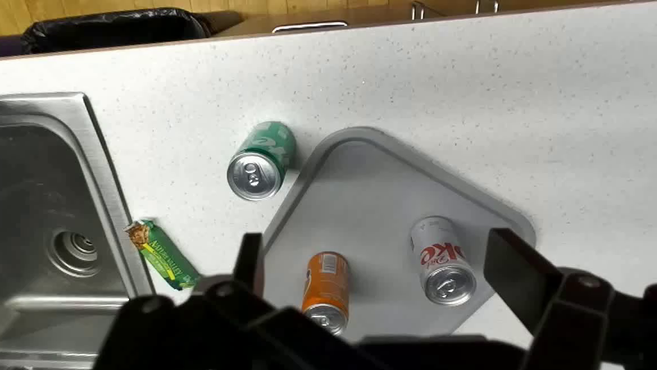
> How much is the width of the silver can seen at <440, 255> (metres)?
approx. 0.050 metres
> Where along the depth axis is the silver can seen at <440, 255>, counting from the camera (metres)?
approx. 0.463 metres
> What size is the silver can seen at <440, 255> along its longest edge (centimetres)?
approx. 11.3 centimetres
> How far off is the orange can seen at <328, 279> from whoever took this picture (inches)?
approx. 20.8 inches
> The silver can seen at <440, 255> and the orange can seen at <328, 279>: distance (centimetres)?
approx. 14.1 centimetres
